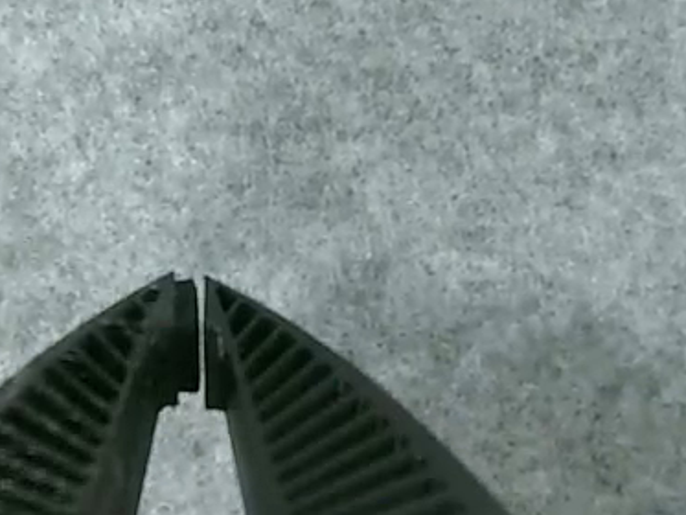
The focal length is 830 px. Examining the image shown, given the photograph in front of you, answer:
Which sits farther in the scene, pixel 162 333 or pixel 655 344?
pixel 655 344

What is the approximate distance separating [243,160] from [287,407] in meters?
0.055

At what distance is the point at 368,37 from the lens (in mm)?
146

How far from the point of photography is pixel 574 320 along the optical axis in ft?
0.503

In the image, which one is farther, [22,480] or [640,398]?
[640,398]

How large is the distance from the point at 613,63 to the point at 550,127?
0.051 feet

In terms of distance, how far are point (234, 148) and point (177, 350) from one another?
0.041m

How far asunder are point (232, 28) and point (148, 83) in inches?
0.70

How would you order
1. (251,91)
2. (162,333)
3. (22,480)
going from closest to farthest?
(22,480)
(162,333)
(251,91)

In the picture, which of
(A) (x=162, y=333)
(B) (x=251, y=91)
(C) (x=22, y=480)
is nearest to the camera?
(C) (x=22, y=480)

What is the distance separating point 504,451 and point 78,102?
0.318 feet

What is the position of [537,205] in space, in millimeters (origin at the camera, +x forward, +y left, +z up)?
(151, -34, 9)

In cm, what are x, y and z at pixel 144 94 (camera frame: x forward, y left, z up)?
(14.3, 3.5, 2.9)

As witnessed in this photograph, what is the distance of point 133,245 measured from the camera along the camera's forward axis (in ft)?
0.475

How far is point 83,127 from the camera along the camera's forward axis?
14.2 cm

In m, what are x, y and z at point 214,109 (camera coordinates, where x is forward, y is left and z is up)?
(0.144, 0.023, 0.026)

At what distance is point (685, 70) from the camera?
15.2cm

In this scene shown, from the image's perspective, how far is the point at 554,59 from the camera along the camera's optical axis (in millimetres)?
150

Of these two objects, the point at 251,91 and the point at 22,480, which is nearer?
the point at 22,480

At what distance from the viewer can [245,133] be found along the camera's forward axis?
0.477ft

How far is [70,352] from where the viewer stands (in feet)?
0.351

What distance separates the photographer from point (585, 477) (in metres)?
0.156
